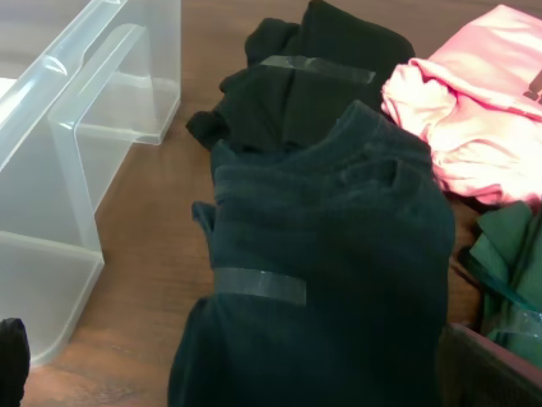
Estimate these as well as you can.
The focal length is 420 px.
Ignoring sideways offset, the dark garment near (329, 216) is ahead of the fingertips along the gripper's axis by 0.127 meters.
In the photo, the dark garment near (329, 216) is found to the right of the gripper.
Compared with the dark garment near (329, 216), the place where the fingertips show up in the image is lower.
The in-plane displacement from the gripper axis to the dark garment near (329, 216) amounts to 0.052 meters to the right and 0.027 meters down.
